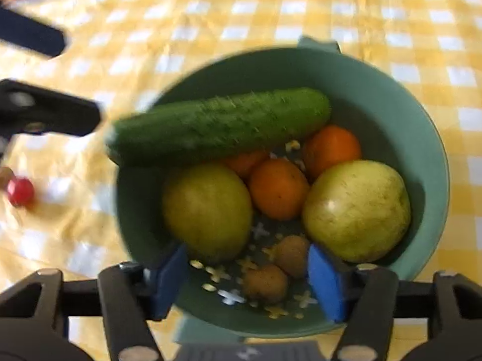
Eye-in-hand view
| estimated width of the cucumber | 1.4 in. |
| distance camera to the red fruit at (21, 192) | 11.8 in. |
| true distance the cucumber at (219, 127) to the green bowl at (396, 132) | 4.7 in. |
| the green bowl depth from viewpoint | 9.4 in. |
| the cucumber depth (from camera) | 8.6 in. |
